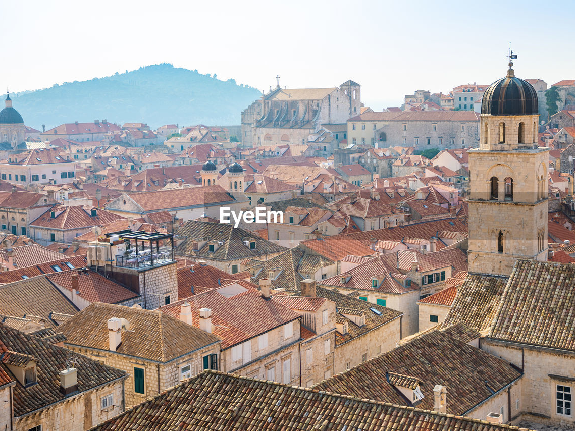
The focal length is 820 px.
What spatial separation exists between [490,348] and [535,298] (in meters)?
2.49

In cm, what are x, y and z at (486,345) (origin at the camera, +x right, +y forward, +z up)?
(733, 3011, -481)

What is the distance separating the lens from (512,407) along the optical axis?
29.0m

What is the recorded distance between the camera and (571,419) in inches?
1125

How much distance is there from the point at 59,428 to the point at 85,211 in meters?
54.5

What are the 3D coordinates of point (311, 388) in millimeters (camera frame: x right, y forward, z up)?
(656, 22164, -4689)

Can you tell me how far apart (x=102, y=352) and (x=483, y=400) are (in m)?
13.8

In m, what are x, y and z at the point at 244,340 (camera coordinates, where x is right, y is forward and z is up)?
(-1.68, 32.06, -4.88)

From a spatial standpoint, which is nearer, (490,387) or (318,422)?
(318,422)

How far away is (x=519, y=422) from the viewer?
29238 mm

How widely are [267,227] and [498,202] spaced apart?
43.2 metres

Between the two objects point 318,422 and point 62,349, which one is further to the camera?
point 62,349

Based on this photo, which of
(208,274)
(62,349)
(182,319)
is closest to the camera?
(62,349)

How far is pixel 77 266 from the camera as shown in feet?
153

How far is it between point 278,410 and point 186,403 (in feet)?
8.59

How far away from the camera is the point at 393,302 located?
47309 mm

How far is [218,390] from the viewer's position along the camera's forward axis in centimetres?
2166

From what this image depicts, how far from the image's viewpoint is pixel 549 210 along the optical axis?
68.4 meters

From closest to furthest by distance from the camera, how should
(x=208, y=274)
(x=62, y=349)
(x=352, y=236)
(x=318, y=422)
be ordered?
1. (x=318, y=422)
2. (x=62, y=349)
3. (x=208, y=274)
4. (x=352, y=236)

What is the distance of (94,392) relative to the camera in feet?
85.4

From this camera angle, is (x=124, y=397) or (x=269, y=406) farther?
(x=124, y=397)

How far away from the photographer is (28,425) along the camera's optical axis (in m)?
23.3

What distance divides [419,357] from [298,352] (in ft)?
26.1
